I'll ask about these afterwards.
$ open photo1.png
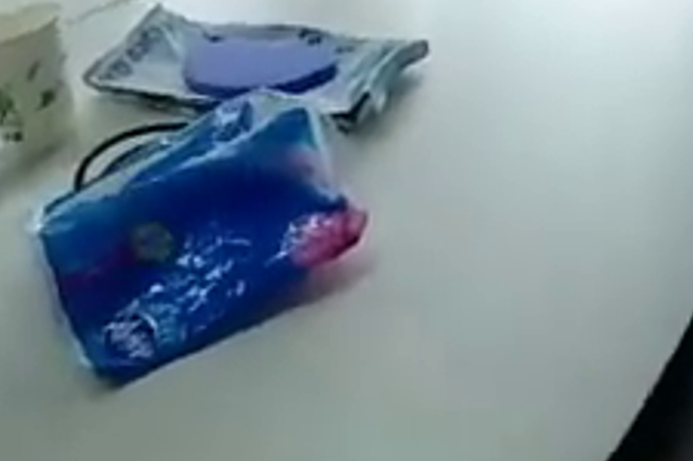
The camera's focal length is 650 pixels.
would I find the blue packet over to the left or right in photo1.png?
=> left
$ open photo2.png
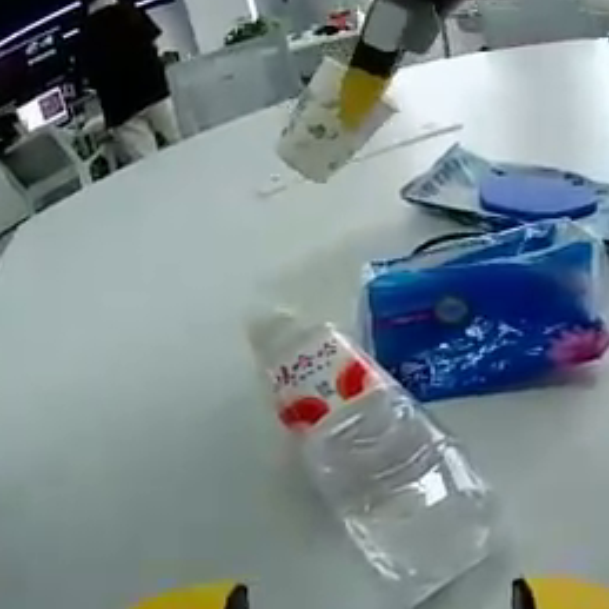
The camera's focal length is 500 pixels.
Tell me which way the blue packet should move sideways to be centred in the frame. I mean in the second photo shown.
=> left
